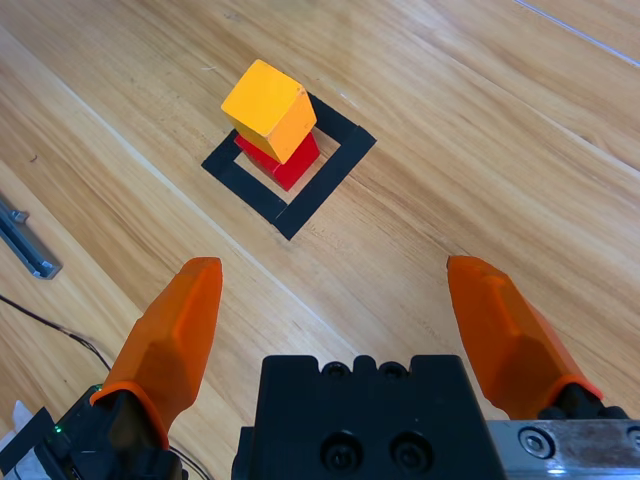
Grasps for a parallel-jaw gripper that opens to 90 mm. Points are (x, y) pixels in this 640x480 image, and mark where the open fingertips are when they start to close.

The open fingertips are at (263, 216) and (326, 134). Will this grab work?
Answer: No

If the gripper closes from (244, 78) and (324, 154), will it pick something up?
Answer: Yes

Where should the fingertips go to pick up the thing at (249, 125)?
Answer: [[246, 164], [304, 81]]

